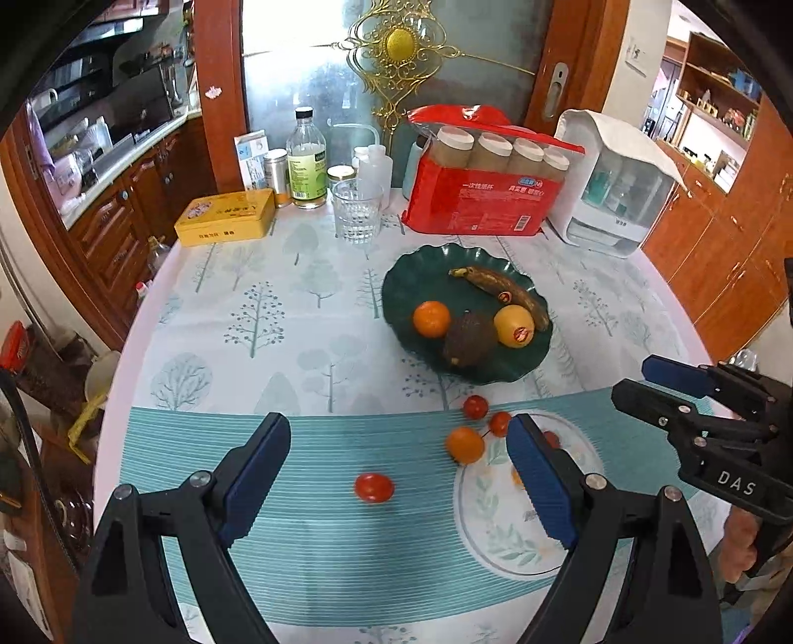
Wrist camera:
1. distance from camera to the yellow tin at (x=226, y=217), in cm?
44.3cm
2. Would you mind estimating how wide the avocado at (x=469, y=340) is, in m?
0.055m
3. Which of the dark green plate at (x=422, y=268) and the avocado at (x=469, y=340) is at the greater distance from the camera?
the dark green plate
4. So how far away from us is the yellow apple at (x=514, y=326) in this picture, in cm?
35.5cm
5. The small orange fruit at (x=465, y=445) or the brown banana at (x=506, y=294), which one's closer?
the small orange fruit
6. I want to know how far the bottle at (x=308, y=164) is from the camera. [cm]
46.5cm
